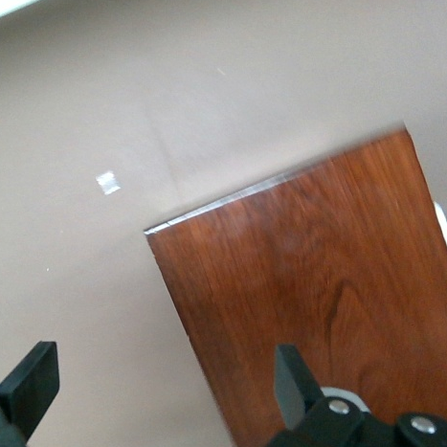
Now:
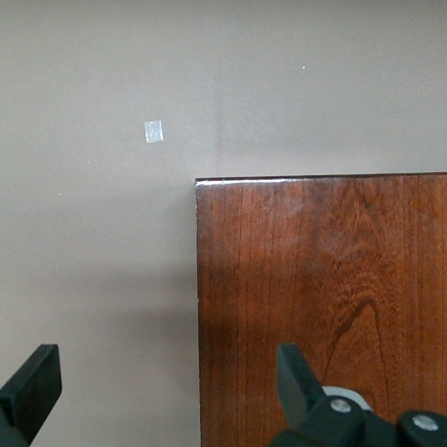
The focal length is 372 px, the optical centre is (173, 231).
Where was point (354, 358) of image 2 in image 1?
[352, 339]
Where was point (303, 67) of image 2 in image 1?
[221, 72]
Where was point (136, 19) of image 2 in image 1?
[54, 88]
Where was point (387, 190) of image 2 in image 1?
[321, 177]
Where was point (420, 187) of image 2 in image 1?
[351, 162]
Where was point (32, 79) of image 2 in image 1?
out of view
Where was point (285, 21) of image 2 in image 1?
[189, 37]
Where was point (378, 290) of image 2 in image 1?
[349, 269]
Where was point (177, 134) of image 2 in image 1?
[130, 176]
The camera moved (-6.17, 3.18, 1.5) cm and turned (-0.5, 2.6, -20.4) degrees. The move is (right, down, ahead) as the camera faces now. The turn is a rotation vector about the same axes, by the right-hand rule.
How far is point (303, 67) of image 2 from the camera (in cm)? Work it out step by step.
Match in image 1: (221, 72)
Lens distortion: small
With the camera's turn undone = (221, 72) rotated by (0.5, -2.6, 20.4) degrees = (257, 93)
Shift in x = 257 - 303 = -46 px
Pixels from centre = 257 - 173 = 84 px
Depth = (focal length * move right - pixels from centre * move ahead) / shift = (372 * (-6.17) - 84 * 1.5) / (-46) = (-2295.24 - 126) / (-46) = -2421.24 / (-46) = 52.6 cm
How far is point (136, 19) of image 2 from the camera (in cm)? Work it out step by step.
Match in image 1: (54, 88)
Lens distortion: small
With the camera's turn undone = (54, 88) rotated by (0.5, -2.6, 20.4) degrees = (94, 46)
Shift in x = 94 - 136 = -42 px
Pixels from centre = 94 - 173 = -79 px
Depth = (focal length * move right - pixels from centre * move ahead) / shift = (372 * (-6.17) - (-79) * 1.5) / (-42) = (-2295.24 - (-118.5)) / (-42) = -2176.74 / (-42) = 51.8 cm
